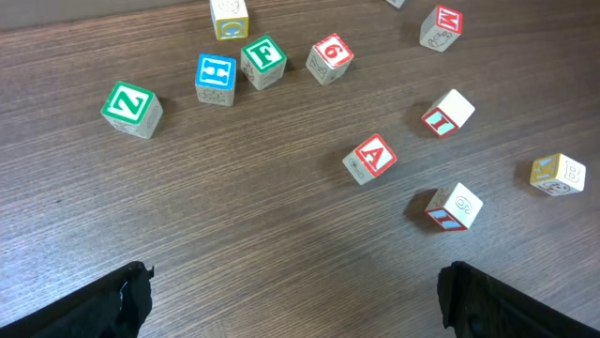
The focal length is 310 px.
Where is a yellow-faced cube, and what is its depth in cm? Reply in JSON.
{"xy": [232, 20], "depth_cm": 26.7}
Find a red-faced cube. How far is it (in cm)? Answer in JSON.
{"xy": [330, 55], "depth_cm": 27.2}
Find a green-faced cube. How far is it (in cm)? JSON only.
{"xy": [263, 56], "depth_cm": 25.8}
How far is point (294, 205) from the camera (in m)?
0.262
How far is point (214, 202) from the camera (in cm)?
24.9
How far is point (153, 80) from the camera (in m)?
0.265
